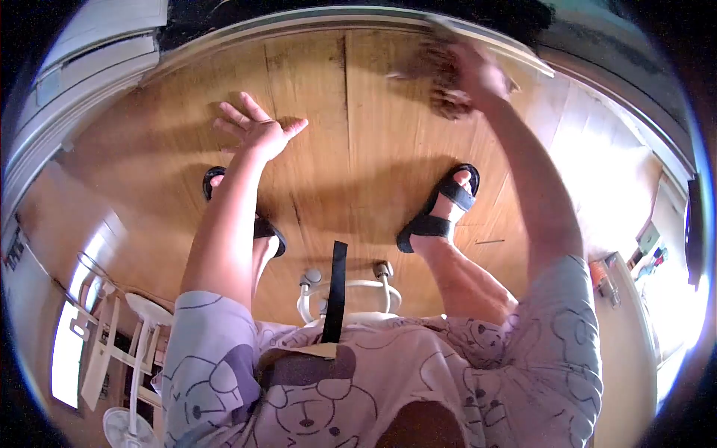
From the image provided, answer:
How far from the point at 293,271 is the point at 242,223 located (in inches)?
18.57

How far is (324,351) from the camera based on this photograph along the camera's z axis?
24.5 centimetres

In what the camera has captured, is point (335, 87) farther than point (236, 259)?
Yes

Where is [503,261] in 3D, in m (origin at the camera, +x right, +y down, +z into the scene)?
(0.577, 0.108, 0.744)

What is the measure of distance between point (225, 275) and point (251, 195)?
11.9 centimetres

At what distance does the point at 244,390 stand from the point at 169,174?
1.523 feet

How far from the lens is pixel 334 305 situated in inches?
15.98

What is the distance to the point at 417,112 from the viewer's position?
1.181ft

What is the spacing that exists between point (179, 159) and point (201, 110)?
0.120 m

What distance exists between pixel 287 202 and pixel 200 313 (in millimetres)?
356

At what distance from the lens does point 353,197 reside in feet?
1.658

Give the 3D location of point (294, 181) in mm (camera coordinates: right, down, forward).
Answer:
(-120, -107, 457)

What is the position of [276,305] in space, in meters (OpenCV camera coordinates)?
(-0.341, 0.324, 0.961)

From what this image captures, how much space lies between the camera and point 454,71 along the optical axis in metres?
0.272

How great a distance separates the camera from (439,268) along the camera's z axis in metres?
0.419

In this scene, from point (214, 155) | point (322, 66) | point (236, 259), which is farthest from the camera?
point (214, 155)

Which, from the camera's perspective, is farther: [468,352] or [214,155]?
[214,155]

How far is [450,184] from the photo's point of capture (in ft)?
1.490

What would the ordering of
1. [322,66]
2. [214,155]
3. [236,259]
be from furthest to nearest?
[214,155] → [322,66] → [236,259]

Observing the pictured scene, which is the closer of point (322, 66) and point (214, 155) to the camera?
point (322, 66)

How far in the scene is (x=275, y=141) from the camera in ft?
1.084

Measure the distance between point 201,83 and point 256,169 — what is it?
0.226 m

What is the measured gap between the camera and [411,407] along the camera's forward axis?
0.133m
